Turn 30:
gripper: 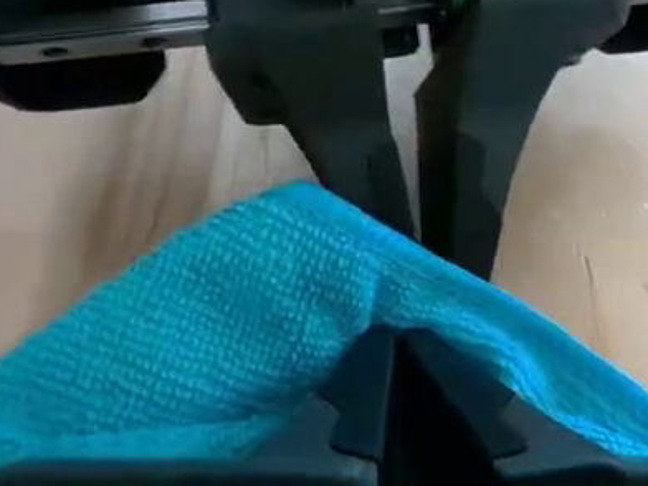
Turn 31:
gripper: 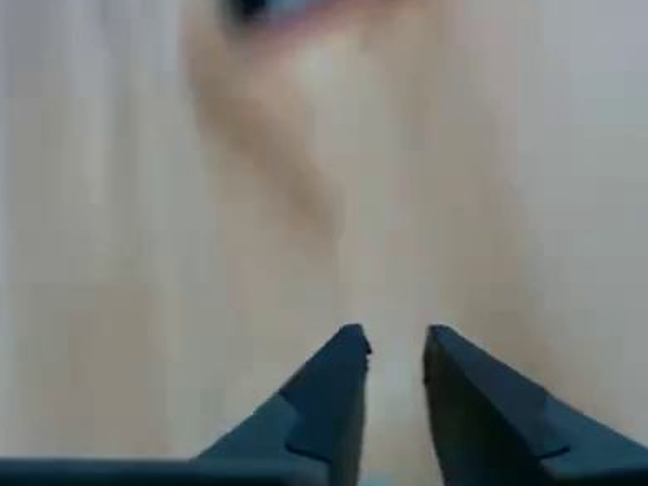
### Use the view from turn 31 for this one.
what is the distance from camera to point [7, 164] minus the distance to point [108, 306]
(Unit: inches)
1.7 inches

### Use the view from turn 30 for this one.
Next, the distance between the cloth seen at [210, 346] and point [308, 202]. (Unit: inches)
1.4 inches

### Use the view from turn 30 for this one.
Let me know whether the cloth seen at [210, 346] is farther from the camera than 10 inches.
no

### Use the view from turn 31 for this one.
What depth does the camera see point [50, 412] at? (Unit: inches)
7.8 inches

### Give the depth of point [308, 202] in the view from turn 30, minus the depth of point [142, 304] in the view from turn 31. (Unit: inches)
-3.0 inches

